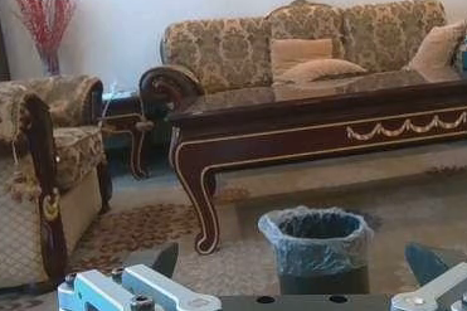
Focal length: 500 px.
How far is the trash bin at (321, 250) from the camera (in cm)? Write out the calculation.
Actual size: about 20.6 cm
Opposite edges: (275, 250), (366, 250)
Size in pixels = 366 - 275 = 91 px
Distance from the camera = focal length * actual size / size in pixels = 500 * 20.6 / 91 = 113.2 cm
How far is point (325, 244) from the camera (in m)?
1.08
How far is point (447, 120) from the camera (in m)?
1.81
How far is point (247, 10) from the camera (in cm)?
375.4
